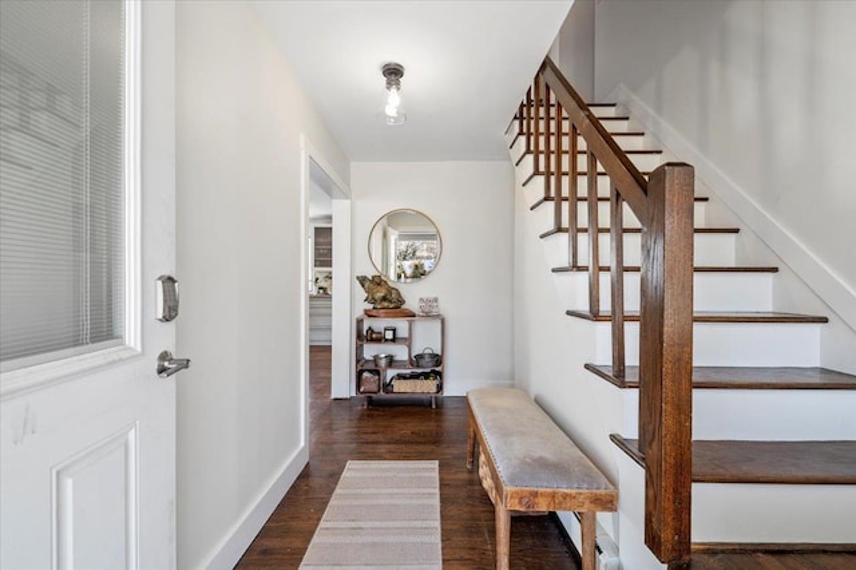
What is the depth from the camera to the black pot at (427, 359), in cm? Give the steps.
Edge pixels: (413, 357), (441, 357)
Real size across the view ≈ 25.5 cm
Size in pixels = 441 - 413 = 28 px
Focal length ≈ 380 px
Distance = focal length × real size / size in pixels = 380 × 25.5 / 28 = 346.1 cm
